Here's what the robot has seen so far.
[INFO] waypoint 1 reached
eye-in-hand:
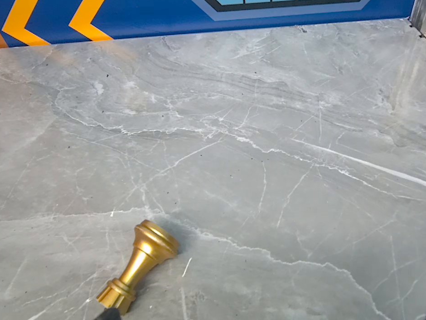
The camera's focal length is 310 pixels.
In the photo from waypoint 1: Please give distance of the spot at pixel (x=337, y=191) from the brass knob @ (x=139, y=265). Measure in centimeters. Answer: 14.0
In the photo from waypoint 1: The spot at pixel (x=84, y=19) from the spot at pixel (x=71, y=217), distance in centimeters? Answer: 30.0
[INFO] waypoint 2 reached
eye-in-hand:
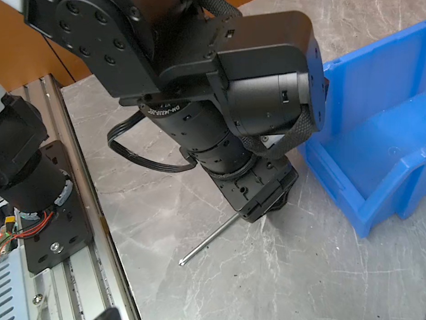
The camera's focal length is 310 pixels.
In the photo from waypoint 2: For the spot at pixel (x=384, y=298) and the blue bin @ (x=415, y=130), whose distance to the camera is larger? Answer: blue bin @ (x=415, y=130)
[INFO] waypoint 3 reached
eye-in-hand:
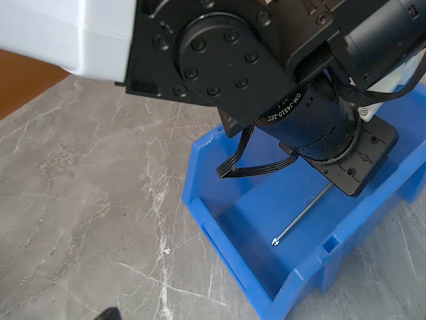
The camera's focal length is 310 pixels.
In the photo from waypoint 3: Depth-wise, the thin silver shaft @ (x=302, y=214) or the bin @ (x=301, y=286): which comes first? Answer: bin
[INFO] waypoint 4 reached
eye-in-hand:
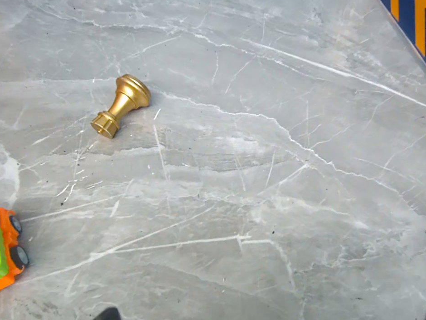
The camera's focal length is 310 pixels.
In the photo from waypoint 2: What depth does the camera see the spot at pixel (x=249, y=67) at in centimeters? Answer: 17.7
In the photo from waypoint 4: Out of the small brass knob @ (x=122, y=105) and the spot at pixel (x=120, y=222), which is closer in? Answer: spot at pixel (x=120, y=222)
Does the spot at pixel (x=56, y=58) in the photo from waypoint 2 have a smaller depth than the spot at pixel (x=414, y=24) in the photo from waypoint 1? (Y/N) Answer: N
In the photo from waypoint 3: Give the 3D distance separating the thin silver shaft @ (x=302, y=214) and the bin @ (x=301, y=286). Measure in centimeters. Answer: 14.3
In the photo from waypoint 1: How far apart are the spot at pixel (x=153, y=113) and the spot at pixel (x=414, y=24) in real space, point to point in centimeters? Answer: 39.7
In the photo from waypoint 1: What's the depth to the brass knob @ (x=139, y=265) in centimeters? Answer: 19.0
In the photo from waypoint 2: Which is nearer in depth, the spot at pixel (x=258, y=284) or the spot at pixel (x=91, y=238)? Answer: spot at pixel (x=258, y=284)
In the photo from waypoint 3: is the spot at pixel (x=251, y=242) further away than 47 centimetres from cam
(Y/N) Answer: N
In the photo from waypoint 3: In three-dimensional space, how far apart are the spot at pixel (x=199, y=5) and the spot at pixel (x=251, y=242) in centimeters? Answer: 27.3
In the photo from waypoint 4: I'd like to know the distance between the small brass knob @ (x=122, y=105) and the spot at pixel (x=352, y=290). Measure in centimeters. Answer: 21.1
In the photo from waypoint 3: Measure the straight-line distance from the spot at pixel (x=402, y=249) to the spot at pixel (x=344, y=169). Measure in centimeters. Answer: 12.5
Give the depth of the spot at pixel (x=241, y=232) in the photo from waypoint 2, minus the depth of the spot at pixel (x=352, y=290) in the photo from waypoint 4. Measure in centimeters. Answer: 17.7
